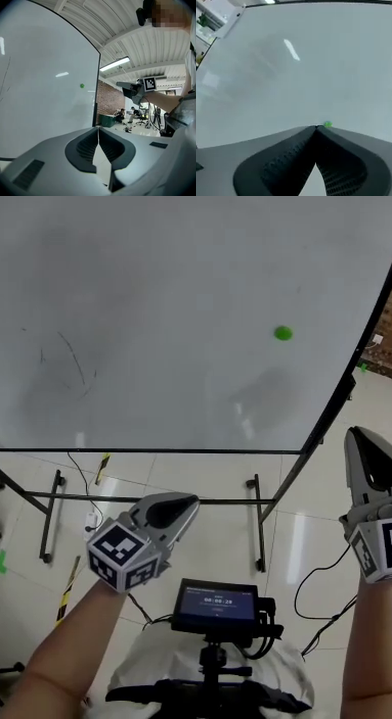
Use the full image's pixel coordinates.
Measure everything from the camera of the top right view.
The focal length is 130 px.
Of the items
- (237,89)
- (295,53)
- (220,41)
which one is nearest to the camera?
(295,53)

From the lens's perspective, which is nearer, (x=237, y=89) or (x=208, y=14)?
(x=237, y=89)

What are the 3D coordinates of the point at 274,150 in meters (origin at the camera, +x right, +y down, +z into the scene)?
(-0.013, 0.033, 0.084)

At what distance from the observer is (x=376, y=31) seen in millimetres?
337

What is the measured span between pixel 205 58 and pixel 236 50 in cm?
39.9

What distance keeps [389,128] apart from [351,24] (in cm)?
36.5

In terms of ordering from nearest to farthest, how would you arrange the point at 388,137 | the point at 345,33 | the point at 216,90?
the point at 388,137
the point at 345,33
the point at 216,90

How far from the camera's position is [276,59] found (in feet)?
1.717

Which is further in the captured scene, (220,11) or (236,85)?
(220,11)

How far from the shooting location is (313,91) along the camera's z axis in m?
0.408

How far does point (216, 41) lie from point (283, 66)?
0.769 metres

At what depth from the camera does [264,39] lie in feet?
1.980

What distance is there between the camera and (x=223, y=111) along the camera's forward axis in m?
0.610

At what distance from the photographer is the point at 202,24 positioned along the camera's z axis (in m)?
1.871

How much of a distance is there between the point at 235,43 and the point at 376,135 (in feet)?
2.736

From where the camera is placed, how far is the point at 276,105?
1.529 feet

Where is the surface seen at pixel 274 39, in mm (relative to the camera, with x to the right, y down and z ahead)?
(-100, -267, 569)

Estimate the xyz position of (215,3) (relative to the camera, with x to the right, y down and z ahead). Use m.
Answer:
(-1.813, -1.881, 2.179)

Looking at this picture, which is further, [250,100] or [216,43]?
[216,43]

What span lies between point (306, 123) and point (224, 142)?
15.05 inches

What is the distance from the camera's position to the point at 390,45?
0.305m

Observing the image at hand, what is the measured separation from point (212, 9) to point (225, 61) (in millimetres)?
2057

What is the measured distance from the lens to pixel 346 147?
0.080 m
